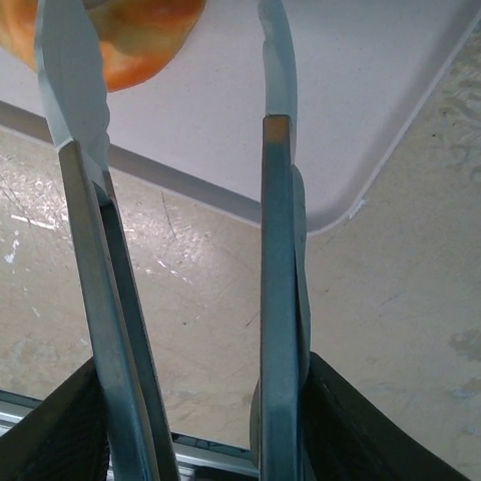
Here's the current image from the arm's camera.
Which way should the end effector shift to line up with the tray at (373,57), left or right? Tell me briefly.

Right, judging by the image.

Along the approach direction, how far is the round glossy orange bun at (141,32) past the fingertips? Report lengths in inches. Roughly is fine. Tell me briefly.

Something like 5 inches.

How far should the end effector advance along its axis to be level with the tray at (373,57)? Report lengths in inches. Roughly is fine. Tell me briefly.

Approx. 6 inches.

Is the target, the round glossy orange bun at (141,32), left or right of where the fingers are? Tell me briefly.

Left, that's it.

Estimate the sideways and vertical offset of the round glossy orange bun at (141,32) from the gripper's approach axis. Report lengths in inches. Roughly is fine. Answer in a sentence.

It's 1 inch left and 3 inches up.

